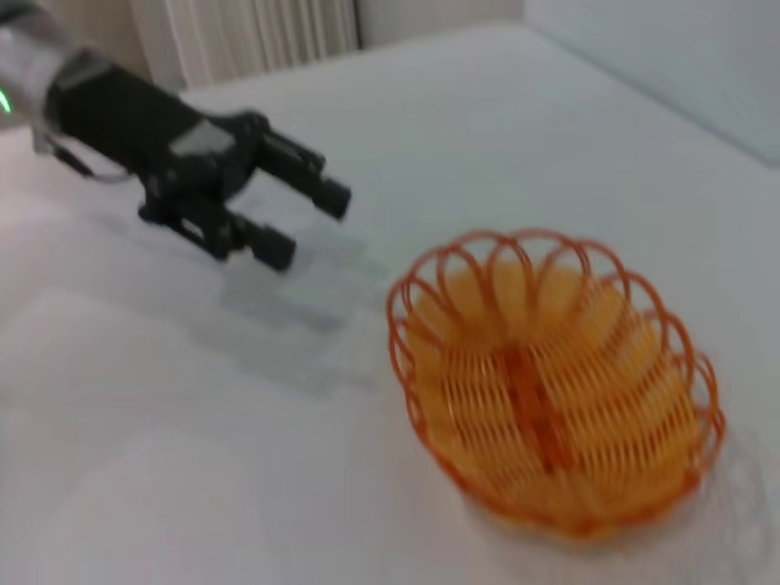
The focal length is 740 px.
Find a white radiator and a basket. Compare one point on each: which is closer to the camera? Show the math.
White radiator: pixel (226, 39), depth ~ 156.3 cm
Basket: pixel (562, 395), depth ~ 34.6 cm
Comparison: 34.6 < 156.3
Closer to the camera: basket
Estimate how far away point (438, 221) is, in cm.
48.7
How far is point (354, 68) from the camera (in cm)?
70.9
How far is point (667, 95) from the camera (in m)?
0.587
